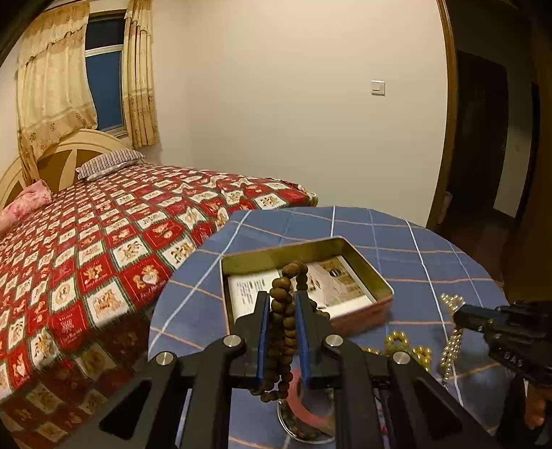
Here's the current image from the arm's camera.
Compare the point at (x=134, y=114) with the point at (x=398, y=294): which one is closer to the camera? the point at (x=398, y=294)
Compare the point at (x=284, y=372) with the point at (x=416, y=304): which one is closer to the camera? the point at (x=284, y=372)
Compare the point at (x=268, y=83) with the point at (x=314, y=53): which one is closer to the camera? the point at (x=314, y=53)
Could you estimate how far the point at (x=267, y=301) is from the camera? approximately 0.103m
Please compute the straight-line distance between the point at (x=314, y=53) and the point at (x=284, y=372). approximately 1.709m
